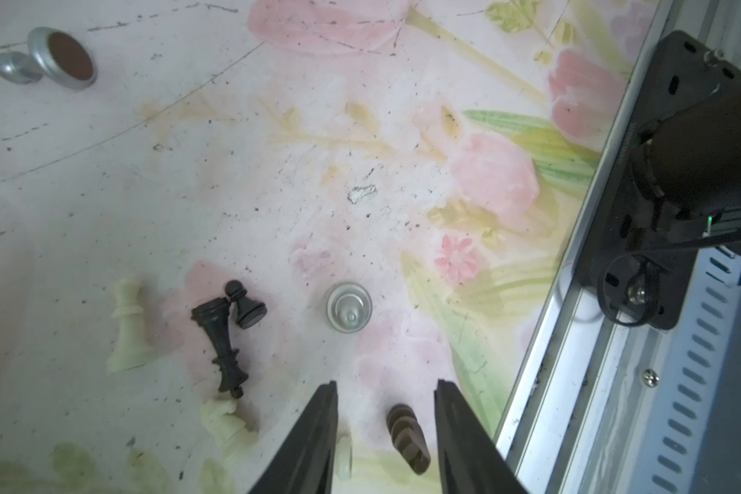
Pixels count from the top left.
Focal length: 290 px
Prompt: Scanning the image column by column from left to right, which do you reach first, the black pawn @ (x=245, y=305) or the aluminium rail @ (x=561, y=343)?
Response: the black pawn

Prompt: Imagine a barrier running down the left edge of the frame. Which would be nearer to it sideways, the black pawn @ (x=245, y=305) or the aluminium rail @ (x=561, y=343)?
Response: the black pawn

